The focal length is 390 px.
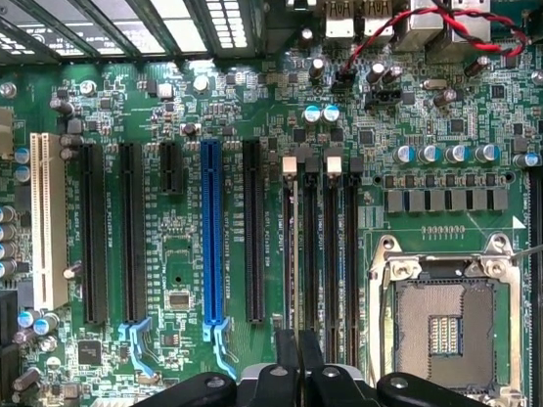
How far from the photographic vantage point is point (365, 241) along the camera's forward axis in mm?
197

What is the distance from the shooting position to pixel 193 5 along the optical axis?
139 mm

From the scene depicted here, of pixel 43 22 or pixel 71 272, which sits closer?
pixel 43 22

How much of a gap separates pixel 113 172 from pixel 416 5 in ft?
0.538

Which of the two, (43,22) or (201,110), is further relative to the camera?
(201,110)

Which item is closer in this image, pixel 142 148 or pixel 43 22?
pixel 43 22

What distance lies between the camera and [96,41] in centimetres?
17.6

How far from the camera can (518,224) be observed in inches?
7.71

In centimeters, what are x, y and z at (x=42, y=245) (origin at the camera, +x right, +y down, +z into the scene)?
(-11.1, 2.0, 18.4)

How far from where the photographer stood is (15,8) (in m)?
0.142

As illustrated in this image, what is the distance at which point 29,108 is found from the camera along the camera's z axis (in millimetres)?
196

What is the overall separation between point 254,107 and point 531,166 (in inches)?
5.51

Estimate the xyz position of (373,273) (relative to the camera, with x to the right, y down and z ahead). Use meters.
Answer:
(0.052, 0.035, 0.196)

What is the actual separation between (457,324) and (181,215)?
0.496ft

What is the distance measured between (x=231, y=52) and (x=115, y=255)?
118mm

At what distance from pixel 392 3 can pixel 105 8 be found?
12.6cm

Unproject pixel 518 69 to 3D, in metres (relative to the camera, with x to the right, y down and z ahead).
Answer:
(0.125, -0.068, 0.194)

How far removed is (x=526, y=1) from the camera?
0.591ft

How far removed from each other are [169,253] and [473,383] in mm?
168

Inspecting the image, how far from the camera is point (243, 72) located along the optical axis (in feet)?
0.643

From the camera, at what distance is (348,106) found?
0.642 ft
